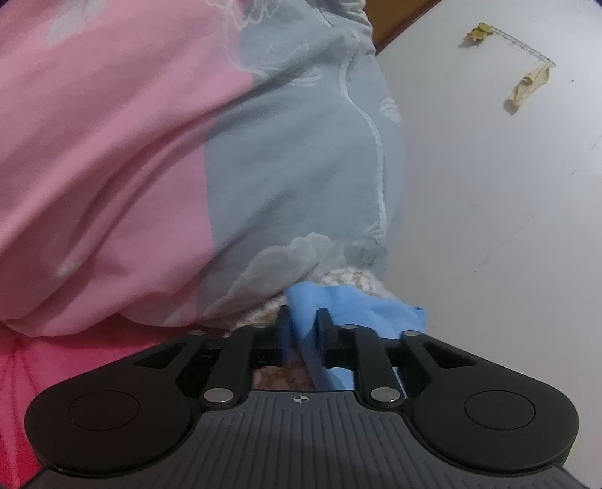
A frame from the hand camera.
Prompt: How much deeper does the spot at pixel 517,89 sit in the image than the spot at pixel 324,462 (mm)?
Response: Around 788 mm, I think.

Prompt: Estimate how far from the lens the spot at pixel 468,305 is. Use mm.
Response: Roughly 919 mm from the viewpoint.

Prompt: Looking at this photo, is the spot at pixel 494,161 or the spot at pixel 210,318 farther from where the picture was taken?
Response: The spot at pixel 494,161, I'd say.

Prompt: When you look at this picture and think about how far things are from the camera, which would you say is nearer, the spot at pixel 490,185 or the spot at pixel 248,287?
Response: The spot at pixel 248,287 sits closer.

